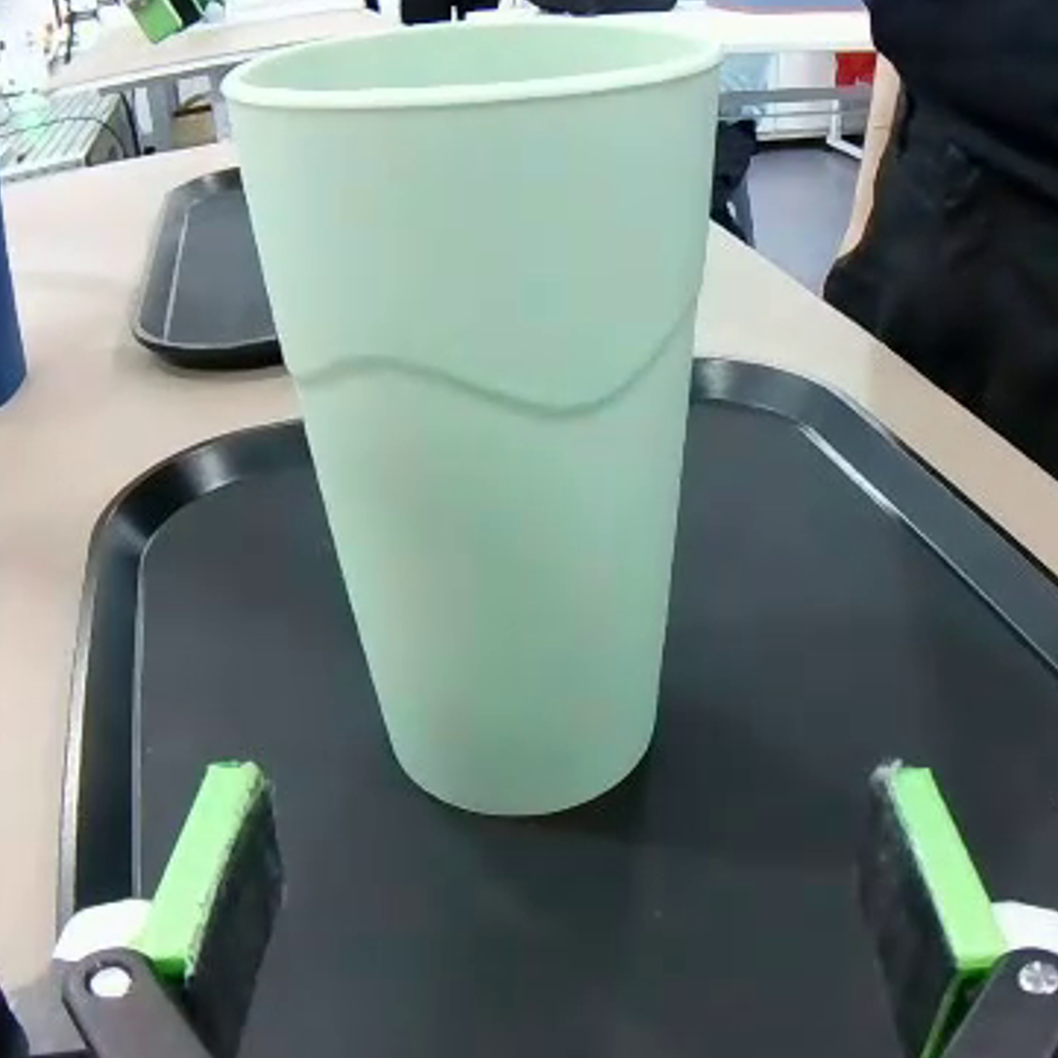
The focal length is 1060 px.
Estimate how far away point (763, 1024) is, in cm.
18.7
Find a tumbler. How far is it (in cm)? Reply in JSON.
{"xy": [496, 405], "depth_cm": 18.0}
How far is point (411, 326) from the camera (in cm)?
17.0
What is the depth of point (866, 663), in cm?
27.5
